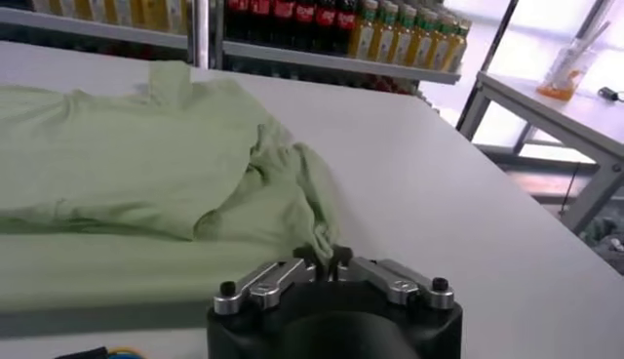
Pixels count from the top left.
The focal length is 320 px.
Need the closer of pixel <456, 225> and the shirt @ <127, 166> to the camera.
the shirt @ <127, 166>

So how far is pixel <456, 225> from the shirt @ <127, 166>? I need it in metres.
0.338 metres

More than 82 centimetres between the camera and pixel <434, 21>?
yes

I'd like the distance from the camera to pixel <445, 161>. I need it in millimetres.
468 millimetres

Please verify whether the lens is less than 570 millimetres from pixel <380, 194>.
yes

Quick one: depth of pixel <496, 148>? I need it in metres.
2.367 metres

